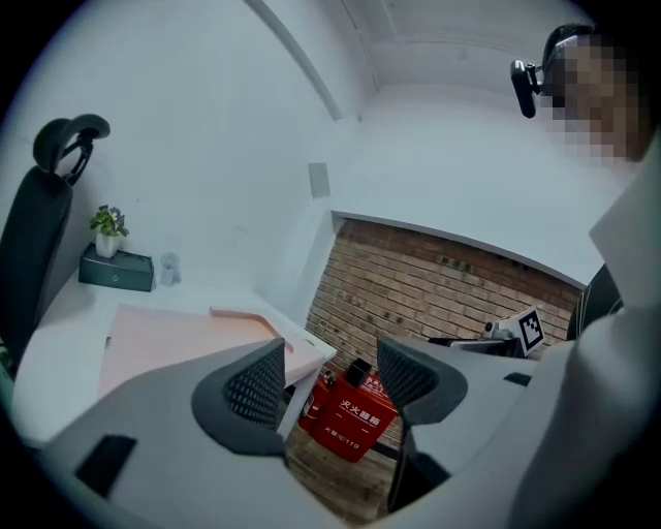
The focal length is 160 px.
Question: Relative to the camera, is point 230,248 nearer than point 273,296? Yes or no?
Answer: yes

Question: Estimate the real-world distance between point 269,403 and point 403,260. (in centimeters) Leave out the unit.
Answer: 92.1

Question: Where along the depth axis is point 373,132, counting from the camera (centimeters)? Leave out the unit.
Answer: 96.6

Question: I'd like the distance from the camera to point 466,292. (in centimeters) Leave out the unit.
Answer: 66.7

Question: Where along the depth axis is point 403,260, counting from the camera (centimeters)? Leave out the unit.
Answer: 86.0

